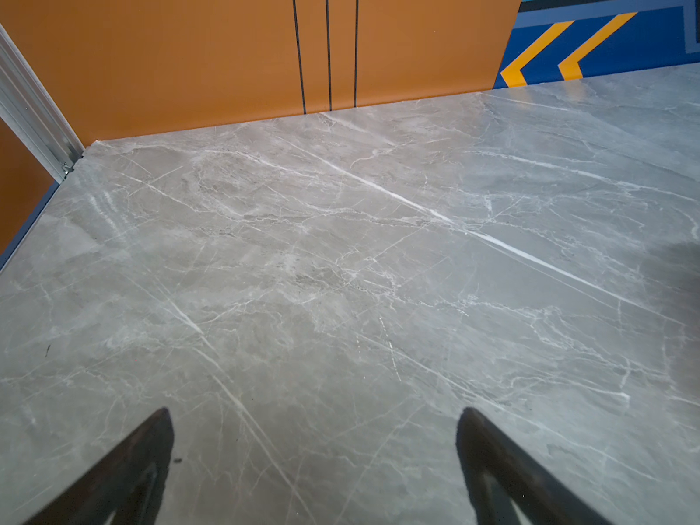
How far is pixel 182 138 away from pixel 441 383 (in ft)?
1.311

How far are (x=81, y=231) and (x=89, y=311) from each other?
0.339 feet

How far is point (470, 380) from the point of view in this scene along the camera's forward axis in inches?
7.28

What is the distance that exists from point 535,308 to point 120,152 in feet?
1.549

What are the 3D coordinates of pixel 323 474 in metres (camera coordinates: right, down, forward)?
(-0.015, 0.103, 0.153)

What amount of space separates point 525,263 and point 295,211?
0.195 m

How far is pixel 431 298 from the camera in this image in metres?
0.220

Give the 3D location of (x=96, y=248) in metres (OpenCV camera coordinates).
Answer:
(-0.234, -0.012, 0.248)

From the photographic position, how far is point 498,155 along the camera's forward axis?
13.02 inches

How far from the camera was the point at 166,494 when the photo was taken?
0.474 ft

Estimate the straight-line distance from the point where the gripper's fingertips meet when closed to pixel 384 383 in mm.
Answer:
95

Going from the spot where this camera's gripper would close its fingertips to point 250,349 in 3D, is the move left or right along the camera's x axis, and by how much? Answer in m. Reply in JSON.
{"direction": "left", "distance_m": 0.057}

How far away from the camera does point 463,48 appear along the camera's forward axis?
399 mm

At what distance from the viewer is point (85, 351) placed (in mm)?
189

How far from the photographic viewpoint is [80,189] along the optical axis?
302 mm

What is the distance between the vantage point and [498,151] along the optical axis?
33.6 centimetres

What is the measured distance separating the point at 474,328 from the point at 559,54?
433 millimetres

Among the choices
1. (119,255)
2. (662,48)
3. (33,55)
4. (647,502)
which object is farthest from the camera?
(662,48)

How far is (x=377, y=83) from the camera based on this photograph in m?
0.408

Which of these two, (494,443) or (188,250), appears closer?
(494,443)

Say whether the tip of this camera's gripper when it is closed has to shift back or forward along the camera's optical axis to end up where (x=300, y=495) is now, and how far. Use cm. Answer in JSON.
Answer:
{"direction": "forward", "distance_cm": 5.4}

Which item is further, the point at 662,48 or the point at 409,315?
the point at 662,48

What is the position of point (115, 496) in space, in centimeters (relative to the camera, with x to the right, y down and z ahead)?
(-5.2, 4.9, 6.1)

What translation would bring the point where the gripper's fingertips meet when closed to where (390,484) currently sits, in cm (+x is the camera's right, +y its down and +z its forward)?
(3.0, 5.5, 5.8)

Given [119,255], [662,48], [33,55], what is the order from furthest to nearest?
[662,48] → [33,55] → [119,255]

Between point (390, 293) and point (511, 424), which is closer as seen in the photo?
point (511, 424)

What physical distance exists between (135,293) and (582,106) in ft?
1.744
